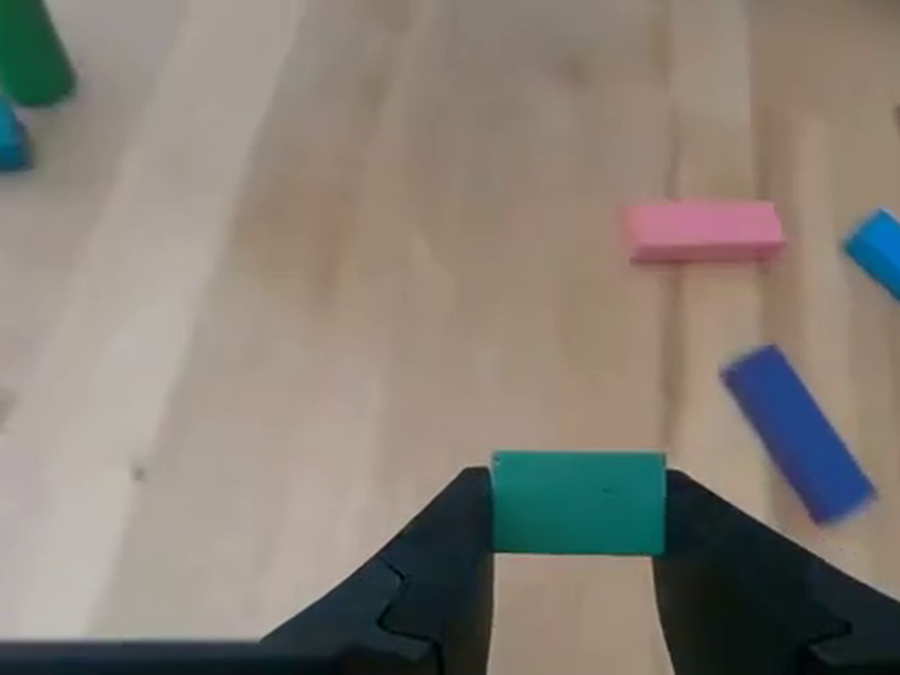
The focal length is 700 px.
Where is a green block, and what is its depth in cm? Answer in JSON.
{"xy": [577, 500], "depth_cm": 9.3}
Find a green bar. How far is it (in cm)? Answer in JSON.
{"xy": [11, 31], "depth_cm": 24.7}
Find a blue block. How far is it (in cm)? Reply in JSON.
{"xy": [888, 249], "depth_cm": 33.8}
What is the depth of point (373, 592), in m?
0.068
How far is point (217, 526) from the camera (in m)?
0.233
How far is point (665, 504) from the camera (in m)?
0.093
